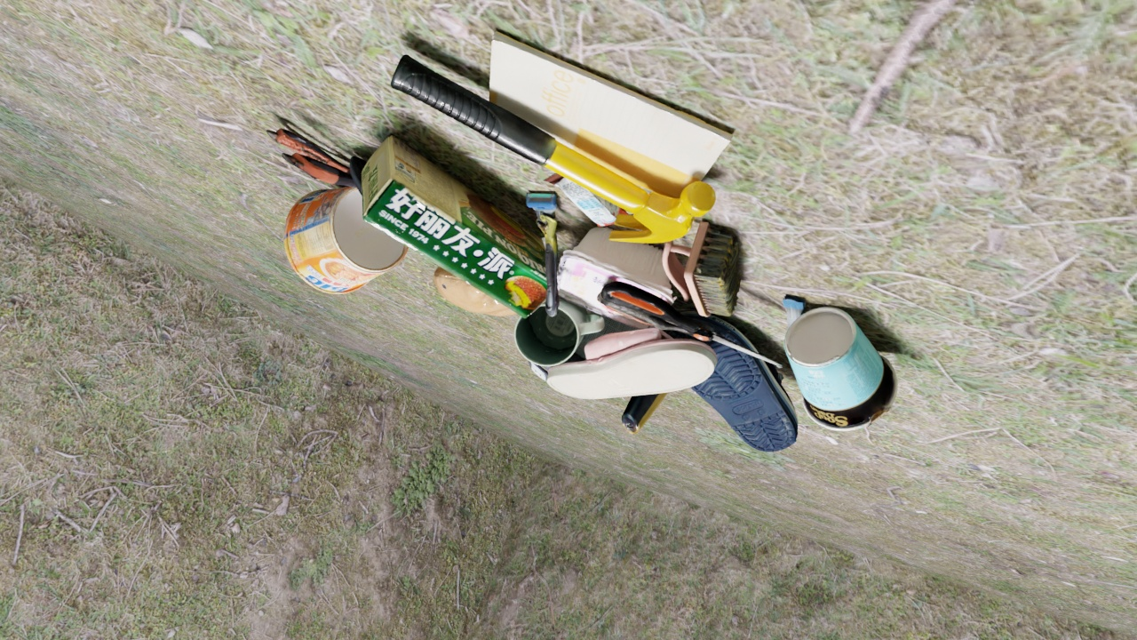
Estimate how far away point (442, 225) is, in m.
0.914
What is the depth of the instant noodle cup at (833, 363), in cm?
91.5
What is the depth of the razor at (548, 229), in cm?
92.6
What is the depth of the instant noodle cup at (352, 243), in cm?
112.0
